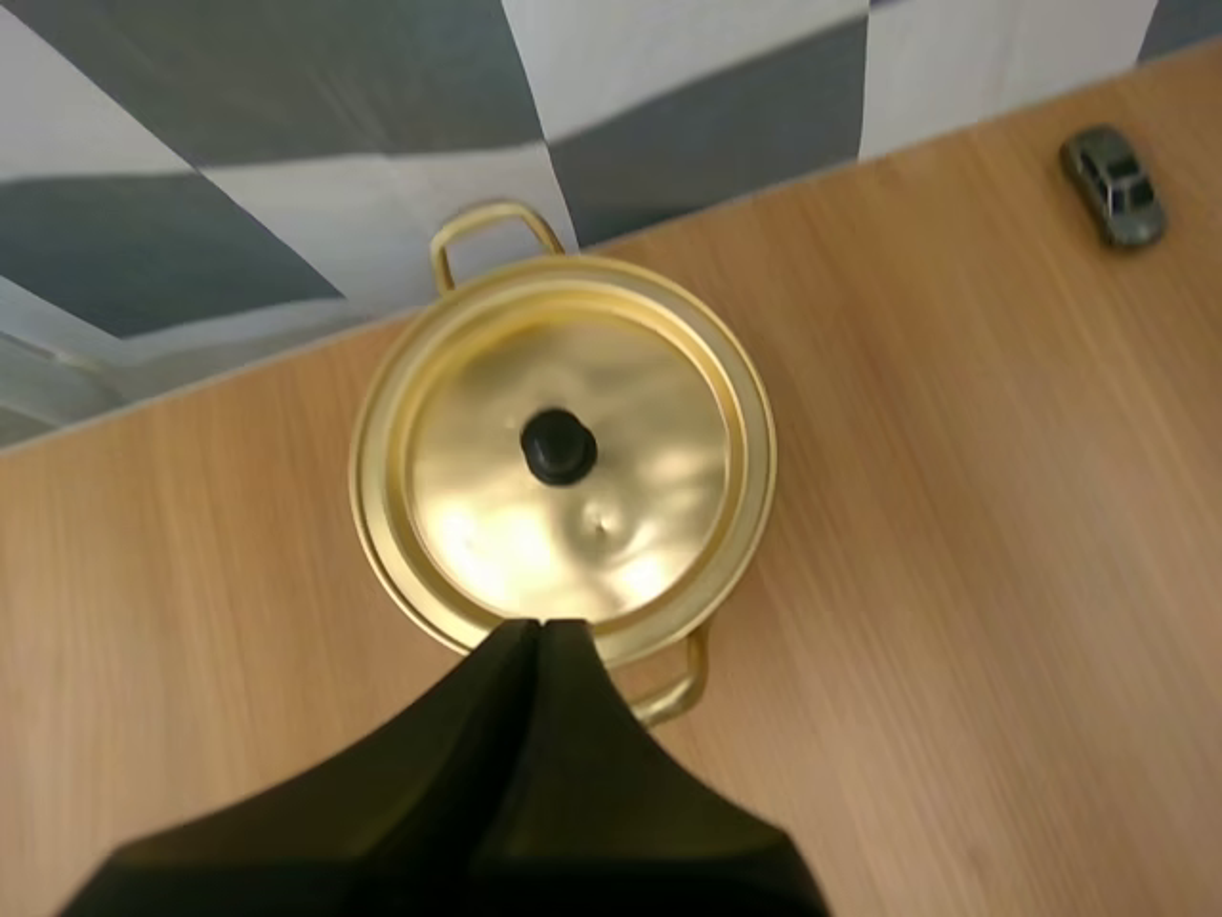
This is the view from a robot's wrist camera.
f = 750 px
The pot or the car, farther from camera? Answer: the car
In the real world, how long is the car? Answer: 6.9 cm
Could you work out the distance between the car at pixel (1114, 186) and the pot at pixel (566, 461)? Answer: 30.7 cm
